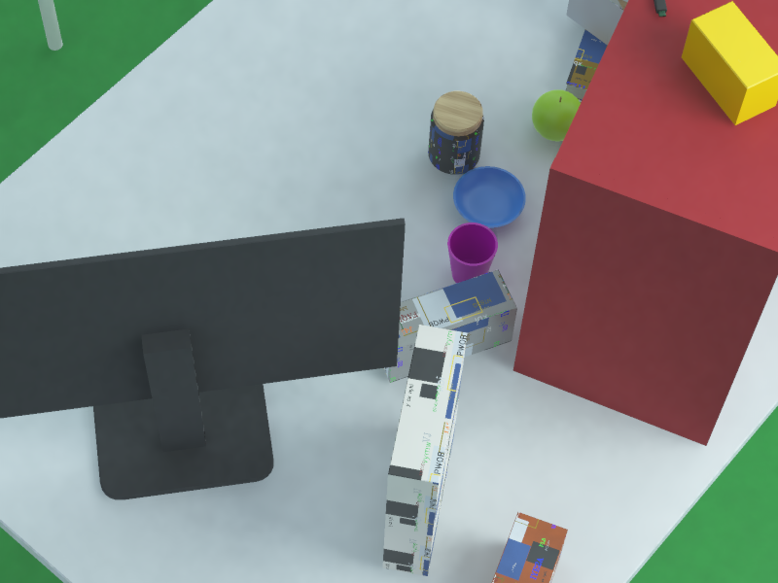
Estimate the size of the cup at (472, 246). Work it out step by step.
Real span: about 7.4 cm
Edge pixels: (469, 222), (477, 275)
Apparent span = sqrt((477 - 469)^2 + (275 - 222)^2) = 54 px
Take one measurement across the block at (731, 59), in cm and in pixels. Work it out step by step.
Real span: about 12.8 cm
Edge pixels: (698, 17), (769, 108)
Apparent span = sqrt((769 - 698)^2 + (108 - 17)^2) = 115 px
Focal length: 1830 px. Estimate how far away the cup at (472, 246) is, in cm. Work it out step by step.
Depth = focal length * real span / apparent span = 1830 * 7.4 / 54 = 250.8 cm
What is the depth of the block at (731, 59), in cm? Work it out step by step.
Depth = focal length * real span / apparent span = 1830 * 12.8 / 115 = 203.7 cm
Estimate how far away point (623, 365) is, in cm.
227.5
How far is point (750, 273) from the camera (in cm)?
199.4
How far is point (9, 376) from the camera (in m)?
2.14
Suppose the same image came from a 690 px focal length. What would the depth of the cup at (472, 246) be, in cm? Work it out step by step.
Depth = focal length * real span / apparent span = 690 * 7.4 / 54 = 94.6 cm
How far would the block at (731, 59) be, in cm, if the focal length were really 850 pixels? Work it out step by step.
Depth = focal length * real span / apparent span = 850 * 12.8 / 115 = 94.6 cm
